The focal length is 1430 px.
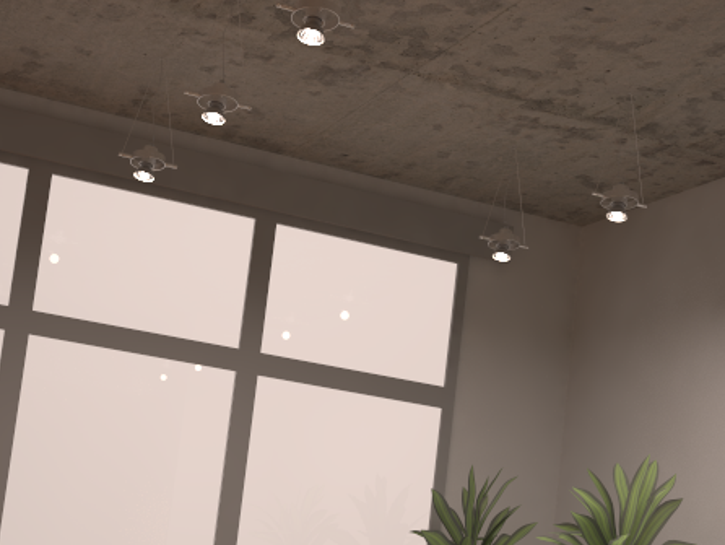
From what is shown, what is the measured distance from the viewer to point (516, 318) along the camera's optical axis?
22.6ft

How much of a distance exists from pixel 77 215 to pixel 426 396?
1.79m

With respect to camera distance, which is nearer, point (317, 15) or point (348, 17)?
point (317, 15)

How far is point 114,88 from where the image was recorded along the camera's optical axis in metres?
5.89

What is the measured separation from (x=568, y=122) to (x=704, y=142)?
0.55 meters

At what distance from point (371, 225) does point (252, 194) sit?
581 mm

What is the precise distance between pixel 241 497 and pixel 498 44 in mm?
2288

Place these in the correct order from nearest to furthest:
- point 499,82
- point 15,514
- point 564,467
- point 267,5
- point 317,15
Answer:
1. point 317,15
2. point 267,5
3. point 499,82
4. point 15,514
5. point 564,467

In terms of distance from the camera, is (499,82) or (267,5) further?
(499,82)

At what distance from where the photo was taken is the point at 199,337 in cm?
620

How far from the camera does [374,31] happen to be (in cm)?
505

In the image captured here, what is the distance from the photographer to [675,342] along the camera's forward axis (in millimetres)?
6222

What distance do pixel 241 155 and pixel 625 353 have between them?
1.94m

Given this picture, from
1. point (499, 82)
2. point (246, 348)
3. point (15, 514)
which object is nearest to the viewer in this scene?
point (499, 82)

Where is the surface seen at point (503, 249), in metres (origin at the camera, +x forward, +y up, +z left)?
(5.94, 0.09, -0.57)

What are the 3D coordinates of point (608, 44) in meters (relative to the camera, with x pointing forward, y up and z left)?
(4.95, 0.75, -0.82)

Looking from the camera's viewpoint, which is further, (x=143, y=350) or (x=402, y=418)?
(x=402, y=418)

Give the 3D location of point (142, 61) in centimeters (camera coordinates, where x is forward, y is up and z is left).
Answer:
(555, 80, 84)

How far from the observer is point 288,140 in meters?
6.31

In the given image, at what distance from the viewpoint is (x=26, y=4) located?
5.13 metres

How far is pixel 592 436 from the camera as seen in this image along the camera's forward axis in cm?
665

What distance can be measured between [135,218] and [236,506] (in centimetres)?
131

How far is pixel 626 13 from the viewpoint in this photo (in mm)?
4702
